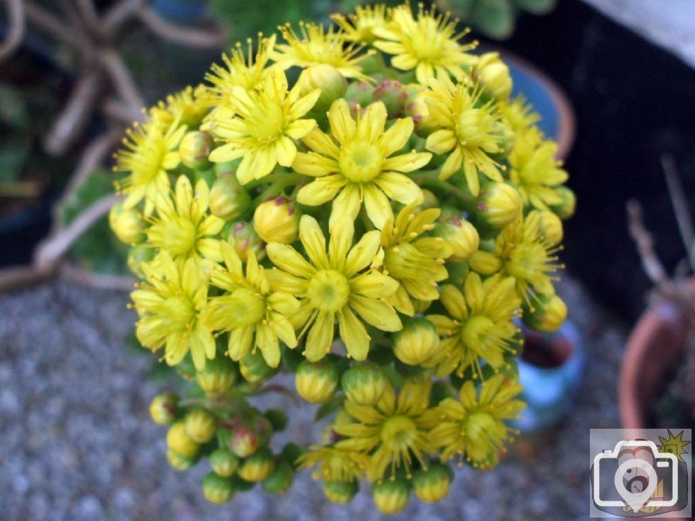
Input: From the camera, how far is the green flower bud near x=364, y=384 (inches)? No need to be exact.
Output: 6 inches
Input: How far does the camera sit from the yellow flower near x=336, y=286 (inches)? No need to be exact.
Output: 6 inches
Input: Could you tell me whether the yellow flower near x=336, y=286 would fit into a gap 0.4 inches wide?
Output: nope
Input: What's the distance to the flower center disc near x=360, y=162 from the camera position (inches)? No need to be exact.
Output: 6 inches
